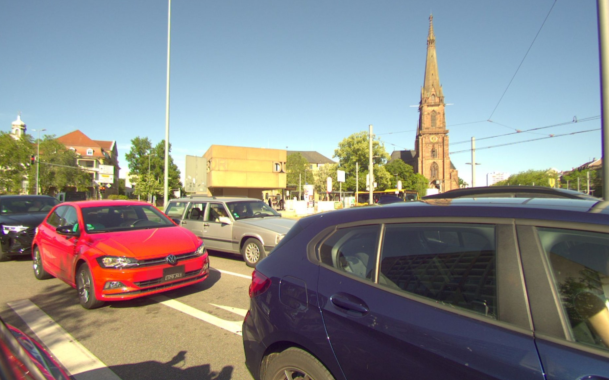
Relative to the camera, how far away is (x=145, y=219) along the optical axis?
653 cm

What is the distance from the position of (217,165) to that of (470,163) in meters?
26.2

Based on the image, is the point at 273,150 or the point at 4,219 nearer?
the point at 4,219

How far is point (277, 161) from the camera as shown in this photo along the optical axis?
133ft

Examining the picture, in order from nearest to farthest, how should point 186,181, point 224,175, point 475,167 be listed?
point 186,181, point 475,167, point 224,175

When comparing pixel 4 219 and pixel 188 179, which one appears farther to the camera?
pixel 188 179

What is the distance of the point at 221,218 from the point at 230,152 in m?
31.2

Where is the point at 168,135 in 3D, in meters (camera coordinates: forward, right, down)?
(16.33, -6.82, -2.69)

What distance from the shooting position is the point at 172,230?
17.3 feet

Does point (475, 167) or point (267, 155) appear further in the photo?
point (267, 155)

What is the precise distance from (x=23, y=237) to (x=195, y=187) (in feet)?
23.7

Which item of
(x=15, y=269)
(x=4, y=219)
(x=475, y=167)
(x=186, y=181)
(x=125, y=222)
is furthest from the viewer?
(x=475, y=167)

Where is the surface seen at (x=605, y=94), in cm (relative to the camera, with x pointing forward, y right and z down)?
(671, 606, -188)

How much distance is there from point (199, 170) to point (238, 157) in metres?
23.8

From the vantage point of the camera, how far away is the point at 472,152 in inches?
1195

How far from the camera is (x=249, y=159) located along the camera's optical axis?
1538 inches

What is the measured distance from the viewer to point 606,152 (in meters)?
6.69

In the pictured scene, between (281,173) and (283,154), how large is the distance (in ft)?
7.34

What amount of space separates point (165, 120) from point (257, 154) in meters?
23.4

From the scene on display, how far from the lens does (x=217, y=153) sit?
37.6 m

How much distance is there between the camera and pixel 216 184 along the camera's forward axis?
37442 millimetres

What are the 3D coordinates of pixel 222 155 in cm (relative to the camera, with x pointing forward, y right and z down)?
(3782, -952, -396)

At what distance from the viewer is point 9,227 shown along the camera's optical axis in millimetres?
7679
